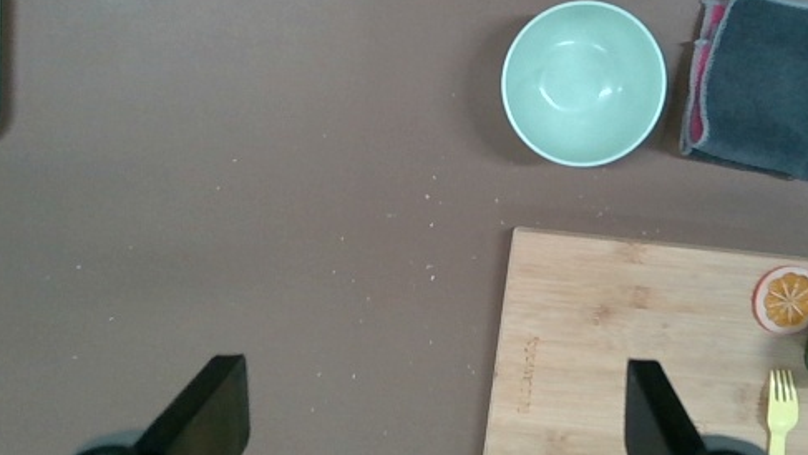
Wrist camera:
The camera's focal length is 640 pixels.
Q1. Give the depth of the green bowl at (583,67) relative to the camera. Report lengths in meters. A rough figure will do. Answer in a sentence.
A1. The distance between the lens and the green bowl at (583,67) is 0.50 meters.

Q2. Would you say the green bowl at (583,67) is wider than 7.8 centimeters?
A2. yes

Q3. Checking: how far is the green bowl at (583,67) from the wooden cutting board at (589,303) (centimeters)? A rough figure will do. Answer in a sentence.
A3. As the crow flies, the green bowl at (583,67) to the wooden cutting board at (589,303) is 19 centimeters.

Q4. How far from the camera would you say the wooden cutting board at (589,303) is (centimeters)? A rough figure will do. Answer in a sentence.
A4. The wooden cutting board at (589,303) sits 53 centimeters from the camera.

